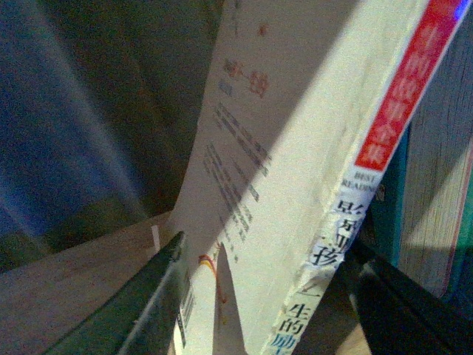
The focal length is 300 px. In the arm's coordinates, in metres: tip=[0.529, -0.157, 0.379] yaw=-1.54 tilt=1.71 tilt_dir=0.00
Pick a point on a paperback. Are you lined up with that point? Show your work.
Paperback: at (295, 148)
Where the gripper would land, going straight down: (262, 243)
Error right in the picture ≈ 0.015 m
Error up in the picture ≈ -0.003 m
Picture right, in the arm's axes = (cos(yaw), sin(yaw)) = (cos(-1.54), sin(-1.54)) = (0.031, -1.000)
Picture up, in the arm's axes = (-sin(yaw), cos(yaw)) = (1.000, 0.031)
Move = error right × picture right + error up × picture up = 0.015 × (0.031, -1.000) + (-0.003) × (1.000, 0.031) = (-0.003, -0.015) m
Target = tip + move = (0.529, -0.157) + (-0.003, -0.015) = (0.526, -0.172) m
Length of the move = √((-0.003)² + (-0.015)²) = 0.015 m
Lined up (within 0.02 m)? 0.015 < 0.02, so yes
